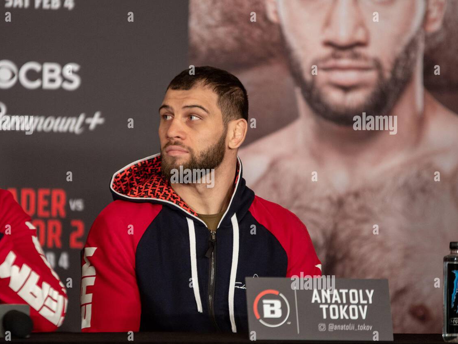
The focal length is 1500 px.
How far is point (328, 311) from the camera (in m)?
2.759
